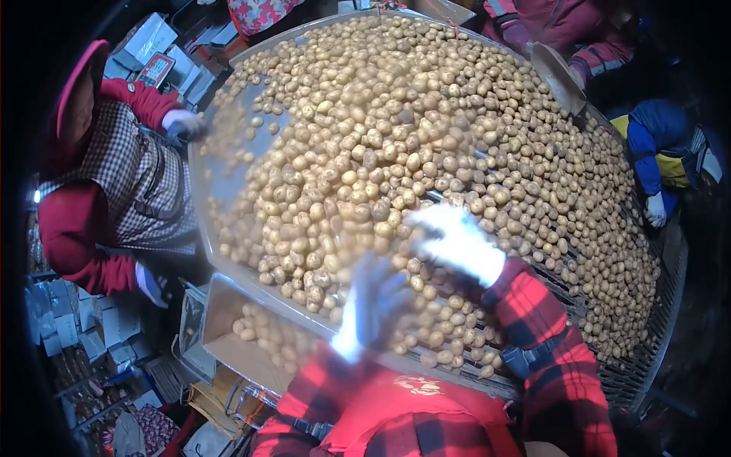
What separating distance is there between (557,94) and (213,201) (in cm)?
106.2

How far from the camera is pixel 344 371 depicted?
0.335 meters

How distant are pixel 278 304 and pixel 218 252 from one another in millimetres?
235

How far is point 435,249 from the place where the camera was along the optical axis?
0.342m

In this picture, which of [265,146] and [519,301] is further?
[265,146]

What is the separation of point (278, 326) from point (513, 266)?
0.655 meters

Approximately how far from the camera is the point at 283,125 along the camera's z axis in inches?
21.17

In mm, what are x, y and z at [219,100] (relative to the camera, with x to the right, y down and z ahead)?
(-546, -520, 522)

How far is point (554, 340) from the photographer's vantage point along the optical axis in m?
0.263

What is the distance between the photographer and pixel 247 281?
489mm

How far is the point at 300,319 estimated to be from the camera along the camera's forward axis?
47.1 centimetres

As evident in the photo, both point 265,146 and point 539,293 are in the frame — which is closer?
point 539,293

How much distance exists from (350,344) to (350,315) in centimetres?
4.7

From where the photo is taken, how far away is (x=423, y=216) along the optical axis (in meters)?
0.349

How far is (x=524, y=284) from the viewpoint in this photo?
284 mm

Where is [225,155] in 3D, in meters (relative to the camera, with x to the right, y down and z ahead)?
(-0.450, -0.287, 0.528)

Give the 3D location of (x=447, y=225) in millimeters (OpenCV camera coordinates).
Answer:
(96, -41, 326)

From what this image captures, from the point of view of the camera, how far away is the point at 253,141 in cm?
53.5

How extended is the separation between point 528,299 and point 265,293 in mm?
507

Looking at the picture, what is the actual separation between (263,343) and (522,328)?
2.330 feet
